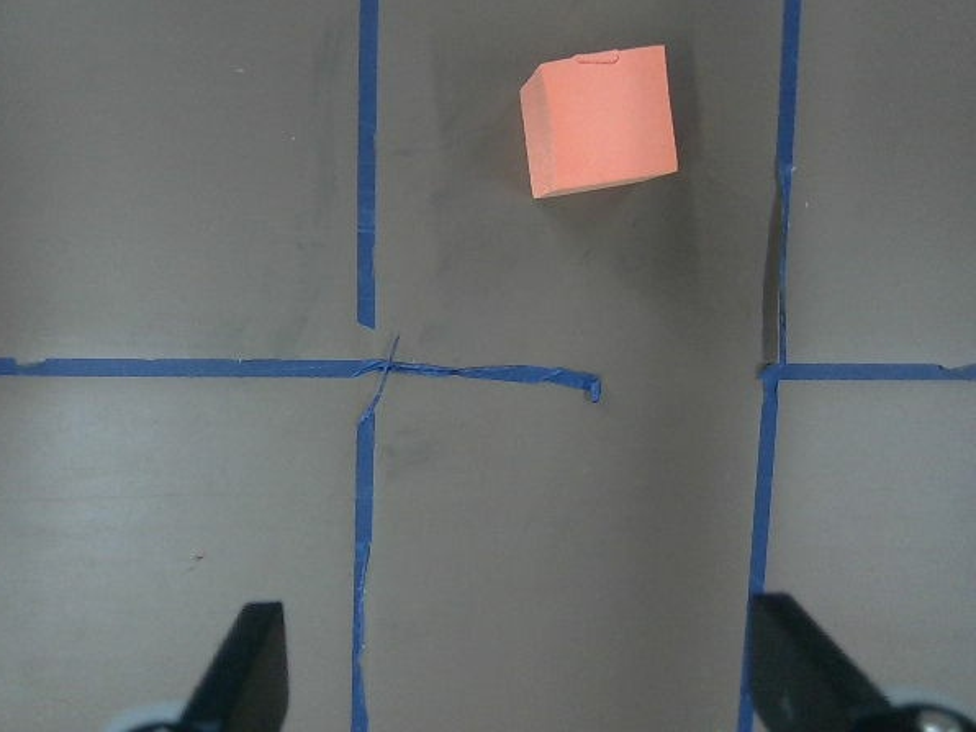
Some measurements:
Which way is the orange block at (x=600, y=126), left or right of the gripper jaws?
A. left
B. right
B
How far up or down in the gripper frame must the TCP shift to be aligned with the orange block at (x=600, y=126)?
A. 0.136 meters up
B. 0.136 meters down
A
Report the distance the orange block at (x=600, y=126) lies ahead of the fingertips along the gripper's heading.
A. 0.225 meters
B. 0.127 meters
A
